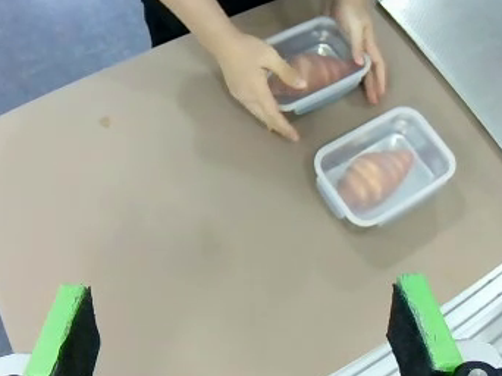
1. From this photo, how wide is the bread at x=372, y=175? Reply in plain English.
The span of the bread at x=372, y=175 from edge to edge is 6.9 cm.
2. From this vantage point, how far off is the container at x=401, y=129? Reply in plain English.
The camera is separated from the container at x=401, y=129 by 79.9 cm.
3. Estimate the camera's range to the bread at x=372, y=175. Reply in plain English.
The range from the camera to the bread at x=372, y=175 is 74.3 cm.
